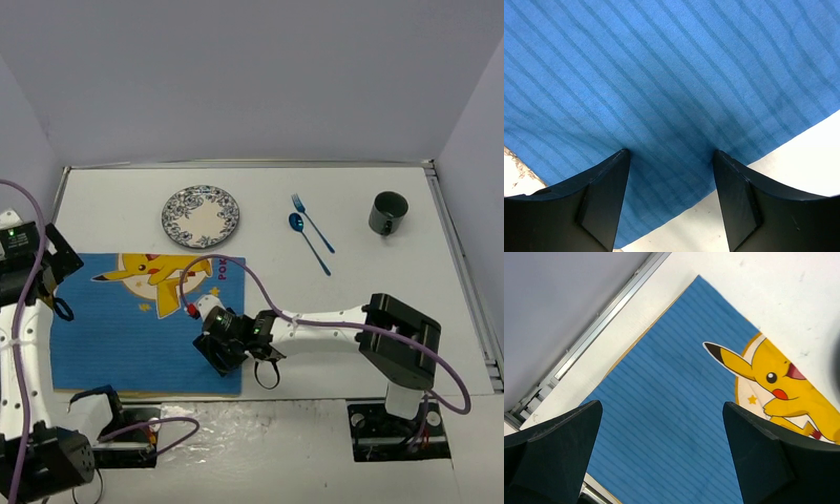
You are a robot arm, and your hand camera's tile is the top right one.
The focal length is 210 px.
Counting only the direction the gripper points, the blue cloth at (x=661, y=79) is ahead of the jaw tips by 27 mm.
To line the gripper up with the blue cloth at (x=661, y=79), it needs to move 6 mm left.
